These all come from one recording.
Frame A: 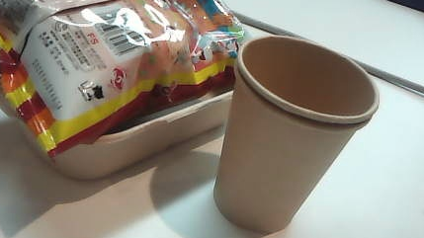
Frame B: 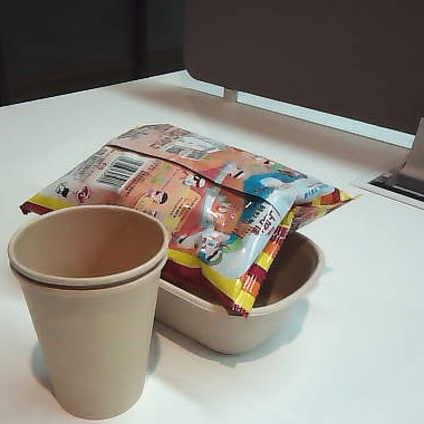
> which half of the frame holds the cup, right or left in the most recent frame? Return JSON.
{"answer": "left"}
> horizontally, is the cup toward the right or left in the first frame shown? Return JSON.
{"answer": "right"}
